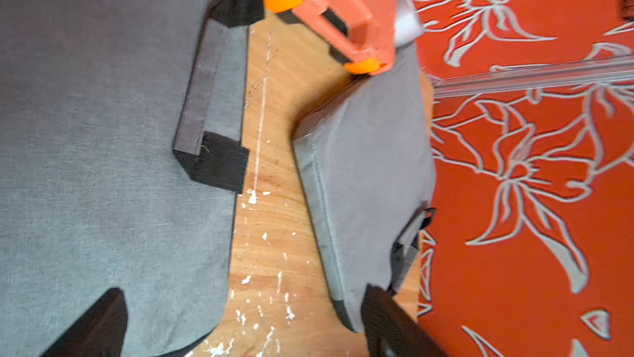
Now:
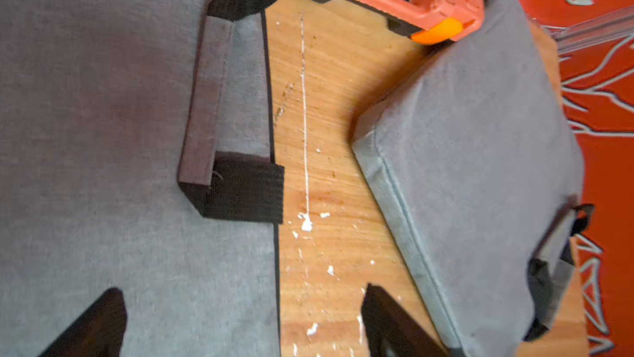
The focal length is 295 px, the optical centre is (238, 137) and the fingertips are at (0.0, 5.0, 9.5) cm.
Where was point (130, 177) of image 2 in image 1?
[138, 140]
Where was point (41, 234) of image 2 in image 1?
[67, 176]
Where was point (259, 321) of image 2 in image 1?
[217, 265]
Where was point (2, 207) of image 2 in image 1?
[39, 148]
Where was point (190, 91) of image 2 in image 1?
[188, 78]
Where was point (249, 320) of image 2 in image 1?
[210, 264]
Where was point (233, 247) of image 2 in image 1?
[207, 206]
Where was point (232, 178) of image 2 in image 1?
[213, 153]
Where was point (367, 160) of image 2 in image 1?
[303, 155]
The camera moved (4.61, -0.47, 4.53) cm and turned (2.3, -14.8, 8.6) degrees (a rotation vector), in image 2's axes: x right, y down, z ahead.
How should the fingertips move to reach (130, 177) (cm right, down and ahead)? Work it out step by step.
Same point in image 1: (138, 140)
Lens distortion: small
Corrected for the turn = (138, 140) rotated by (-2.3, 14.8, -8.6) degrees = (220, 160)
Parallax in x = 220 − 130 = 90 px
Pixels from centre = 220 − 238 = -18 px
Depth = (focal length × move right − pixels from centre × move ahead) / parallax = (295 × 4.61 − (-18) × 4.53) / 90 = (1359.95 − (-81.54)) / 90 = 1441.49 / 90 = 16.0 cm
Right of the camera ≈ -5.8 cm
Down from the camera ≈ 2.0 cm
Offset = (right, down, depth) − fingertips = (-5.8, 2.0, 16.0) − (0.0, 5.0, 9.5) = (-5.8, -3.0, 6.5) cm
Between the fingers? no
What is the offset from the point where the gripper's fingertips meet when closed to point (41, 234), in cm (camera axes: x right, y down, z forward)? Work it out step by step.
Same point in image 1: (67, 176)
Lens distortion: small
Corrected for the turn = (67, 176) rotated by (-2.3, 14.8, -8.6) degrees = (164, 201)
Parallax in x = 164 − 41 = 123 px
Pixels from centre = 164 − 238 = -74 px
Depth = (focal length × move right − pixels from centre × move ahead) / parallax = (295 × 4.61 − (-74) × 4.53) / 123 = (1359.95 − (-335.22)) / 123 = 1695.17 / 123 = 13.8 cm
Right of the camera ≈ -9.2 cm
Down from the camera ≈ 4.3 cm
Offset = (right, down, depth) − fingertips = (-9.2, 4.3, 13.8) − (0.0, 5.0, 9.5) = (-9.2, -0.7, 4.3) cm
Between the fingers? no
